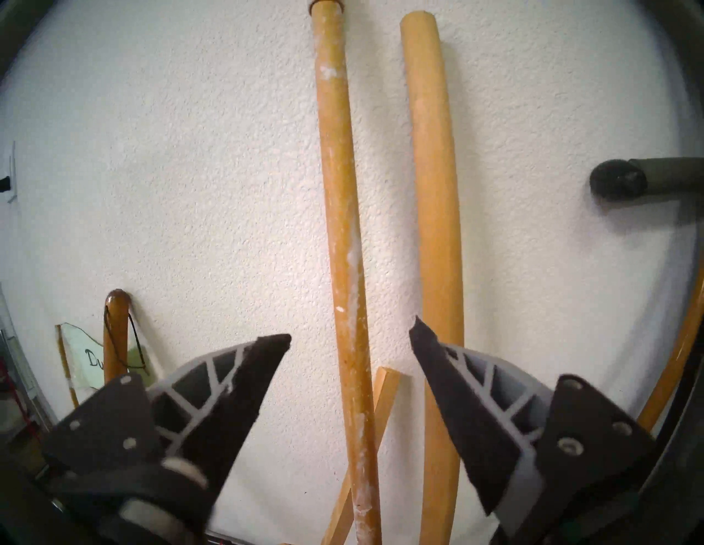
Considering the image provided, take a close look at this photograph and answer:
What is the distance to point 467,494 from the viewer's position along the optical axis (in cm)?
32.7

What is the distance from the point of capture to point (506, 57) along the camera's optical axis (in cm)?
19.1

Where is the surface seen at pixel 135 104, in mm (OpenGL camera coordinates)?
(-239, 184, -250)

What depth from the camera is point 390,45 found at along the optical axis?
0.204 meters

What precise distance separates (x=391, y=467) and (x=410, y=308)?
24.0cm

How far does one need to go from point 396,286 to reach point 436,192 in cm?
10.9

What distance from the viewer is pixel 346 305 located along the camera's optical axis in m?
0.177

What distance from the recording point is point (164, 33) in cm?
22.3

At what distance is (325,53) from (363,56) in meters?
0.056

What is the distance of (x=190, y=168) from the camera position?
262 millimetres

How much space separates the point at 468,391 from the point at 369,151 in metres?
0.211

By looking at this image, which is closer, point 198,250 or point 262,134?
point 262,134

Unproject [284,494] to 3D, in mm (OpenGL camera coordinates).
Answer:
(-105, -379, -391)

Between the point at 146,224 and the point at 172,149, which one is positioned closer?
the point at 172,149

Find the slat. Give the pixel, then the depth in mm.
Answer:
[437,213], 183 mm

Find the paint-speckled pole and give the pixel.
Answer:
(344,243)

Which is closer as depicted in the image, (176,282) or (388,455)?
(176,282)

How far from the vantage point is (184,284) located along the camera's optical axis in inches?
11.97

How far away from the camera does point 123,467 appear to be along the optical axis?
0.041 meters
